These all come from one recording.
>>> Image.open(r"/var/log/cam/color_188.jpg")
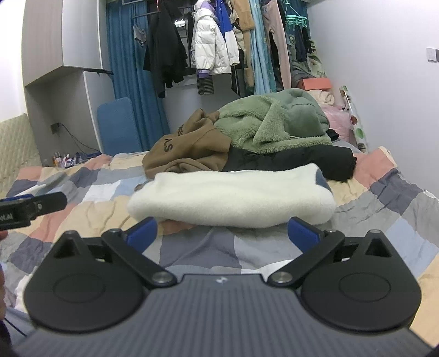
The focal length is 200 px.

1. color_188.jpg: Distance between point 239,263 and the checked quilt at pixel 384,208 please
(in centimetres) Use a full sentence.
Between point 239,263 and the checked quilt at pixel 384,208, the distance is 39.7 centimeters.
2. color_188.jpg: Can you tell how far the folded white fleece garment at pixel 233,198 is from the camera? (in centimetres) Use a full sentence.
The folded white fleece garment at pixel 233,198 has a depth from the camera of 41.2 centimeters.
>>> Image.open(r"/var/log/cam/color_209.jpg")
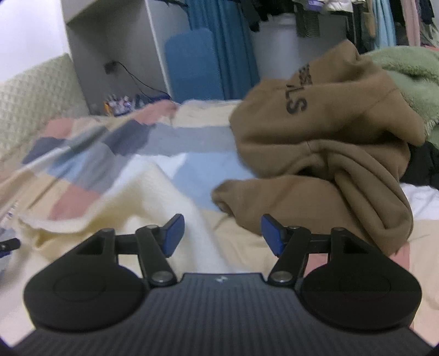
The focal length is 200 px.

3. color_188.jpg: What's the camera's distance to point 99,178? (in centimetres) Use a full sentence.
Point 99,178 appears at a camera distance of 88.9 centimeters.
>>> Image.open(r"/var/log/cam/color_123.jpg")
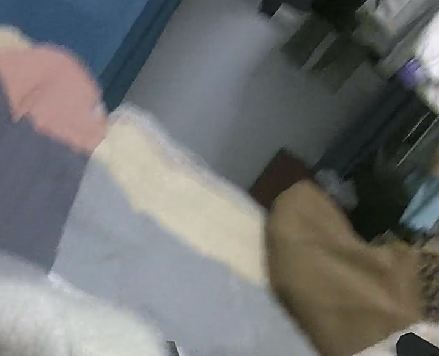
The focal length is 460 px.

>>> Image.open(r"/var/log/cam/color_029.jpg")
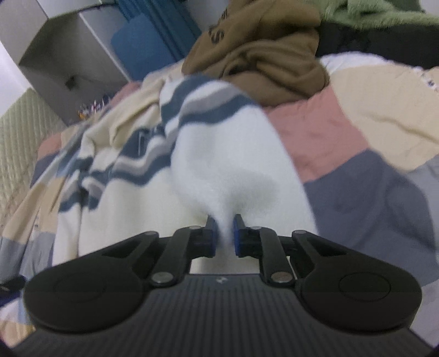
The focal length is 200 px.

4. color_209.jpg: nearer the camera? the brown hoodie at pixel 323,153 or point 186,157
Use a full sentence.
Depth-wise, of the brown hoodie at pixel 323,153 and point 186,157, the nearer is the brown hoodie at pixel 323,153.
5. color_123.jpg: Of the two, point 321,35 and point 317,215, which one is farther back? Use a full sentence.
Of point 321,35 and point 317,215, the more distant from the viewpoint is point 321,35.
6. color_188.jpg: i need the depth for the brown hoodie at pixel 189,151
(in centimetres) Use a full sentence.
The distance between the lens and the brown hoodie at pixel 189,151 is 74.1 centimeters.
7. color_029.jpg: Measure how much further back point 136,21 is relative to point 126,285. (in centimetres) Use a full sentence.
The distance from the camera to point 136,21 minus the distance to point 126,285 comes out to 105.1 centimeters.
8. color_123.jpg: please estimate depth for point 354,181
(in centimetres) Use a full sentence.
The camera is separated from point 354,181 by 215.0 centimeters.
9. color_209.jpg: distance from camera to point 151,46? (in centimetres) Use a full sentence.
The estimated depth of point 151,46 from the camera is 122.9 centimeters.
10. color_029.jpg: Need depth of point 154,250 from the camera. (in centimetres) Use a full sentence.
Point 154,250 sits 7.9 centimeters from the camera.
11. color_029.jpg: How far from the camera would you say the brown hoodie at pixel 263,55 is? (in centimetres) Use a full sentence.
The brown hoodie at pixel 263,55 lies at roughly 33.6 centimeters from the camera.
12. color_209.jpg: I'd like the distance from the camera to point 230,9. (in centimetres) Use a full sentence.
Along the camera's viewing axis, point 230,9 is 159.2 centimeters out.
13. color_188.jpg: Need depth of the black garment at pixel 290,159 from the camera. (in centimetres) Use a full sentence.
The estimated depth of the black garment at pixel 290,159 from the camera is 63.6 centimeters.
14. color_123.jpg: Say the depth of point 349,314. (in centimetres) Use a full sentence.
The distance from the camera to point 349,314 comes out to 44.2 centimeters.
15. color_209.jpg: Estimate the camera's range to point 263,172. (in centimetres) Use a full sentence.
The range from the camera to point 263,172 is 34.2 centimeters.
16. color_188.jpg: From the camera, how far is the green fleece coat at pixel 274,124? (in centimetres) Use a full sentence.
From the lens, the green fleece coat at pixel 274,124 is about 76.6 centimeters away.
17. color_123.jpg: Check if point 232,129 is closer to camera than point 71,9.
No
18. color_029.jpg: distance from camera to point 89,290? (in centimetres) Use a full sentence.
From the lens, point 89,290 is about 4.2 centimeters away.
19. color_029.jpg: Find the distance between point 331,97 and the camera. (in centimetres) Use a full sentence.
The estimated depth of point 331,97 from the camera is 28.2 centimeters.
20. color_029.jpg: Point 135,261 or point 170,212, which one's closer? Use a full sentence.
From the camera's viewpoint, the closer of point 170,212 and point 135,261 is point 135,261.
